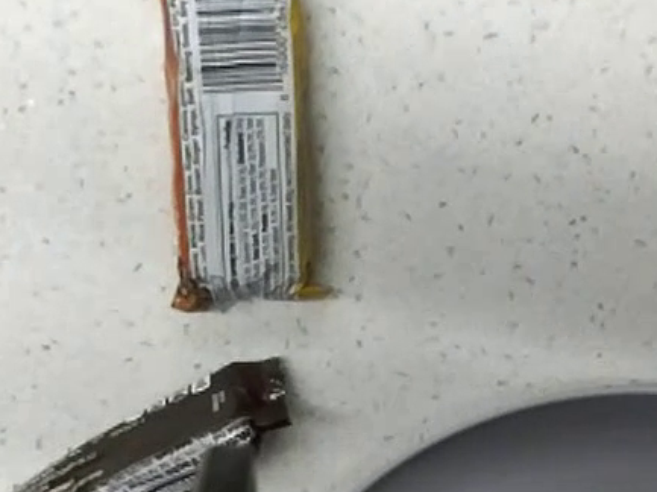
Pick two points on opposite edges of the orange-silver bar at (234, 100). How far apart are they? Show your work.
Physical span ≈ 4.0 cm
Edges: (168, 106), (305, 95)
Span in pixels = √((305 − 168)² + (106 − 95)²) = 137 px
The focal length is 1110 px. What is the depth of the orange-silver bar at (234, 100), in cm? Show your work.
Distance from the camera = focal length × physical span / span in pixels = 1110 × 4.0 / 137 = 32.4 cm
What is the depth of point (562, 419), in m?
0.377
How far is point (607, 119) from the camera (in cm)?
34.7
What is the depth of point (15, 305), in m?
0.369
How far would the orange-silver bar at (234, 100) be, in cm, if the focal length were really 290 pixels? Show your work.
Distance from the camera = focal length × physical span / span in pixels = 290 × 4.0 / 137 = 8.5 cm
